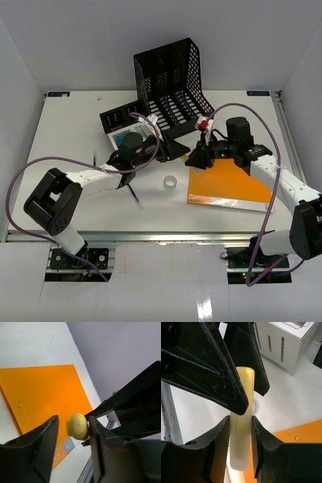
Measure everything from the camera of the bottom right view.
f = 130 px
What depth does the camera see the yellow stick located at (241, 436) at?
139 millimetres.
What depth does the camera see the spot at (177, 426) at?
375 millimetres.
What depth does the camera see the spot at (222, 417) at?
333 millimetres.
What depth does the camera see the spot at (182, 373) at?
112 millimetres.
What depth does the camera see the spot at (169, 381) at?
108 millimetres.
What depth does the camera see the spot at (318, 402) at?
280 millimetres.
